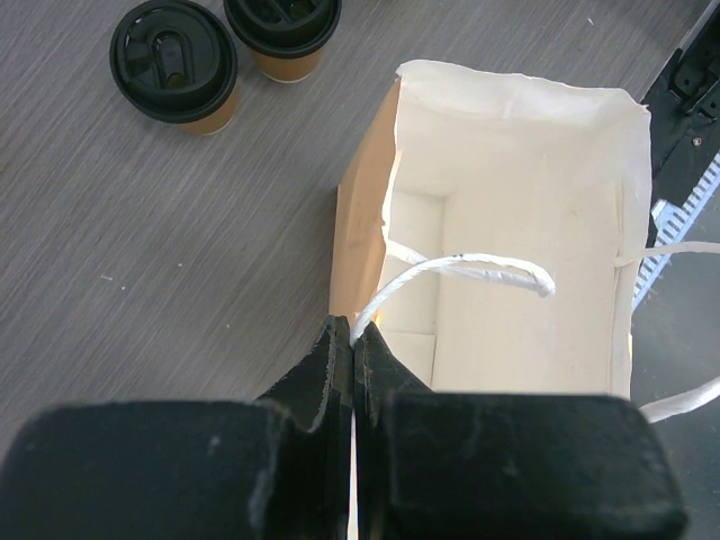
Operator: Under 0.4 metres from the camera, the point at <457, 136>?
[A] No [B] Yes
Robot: [B]
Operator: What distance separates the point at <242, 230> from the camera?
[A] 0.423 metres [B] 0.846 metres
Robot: [A]
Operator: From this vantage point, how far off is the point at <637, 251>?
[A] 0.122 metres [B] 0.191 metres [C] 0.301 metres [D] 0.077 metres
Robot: [B]
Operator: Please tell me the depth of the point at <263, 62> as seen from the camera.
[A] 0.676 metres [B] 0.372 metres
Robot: [B]
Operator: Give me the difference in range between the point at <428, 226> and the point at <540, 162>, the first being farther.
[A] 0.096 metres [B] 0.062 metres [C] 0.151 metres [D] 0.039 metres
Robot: [C]
